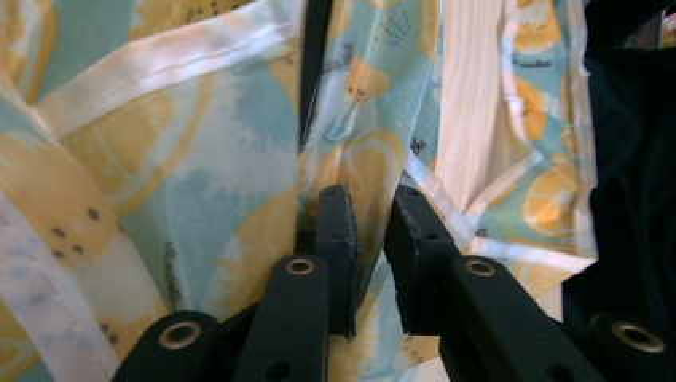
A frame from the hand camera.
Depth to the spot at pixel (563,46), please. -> 19.8 centimeters
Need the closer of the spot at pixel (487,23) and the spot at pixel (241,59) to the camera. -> the spot at pixel (241,59)
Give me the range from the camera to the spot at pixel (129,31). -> 9.4 centimeters
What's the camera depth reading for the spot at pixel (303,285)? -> 6.4 centimeters
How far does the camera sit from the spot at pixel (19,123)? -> 8.1 centimeters
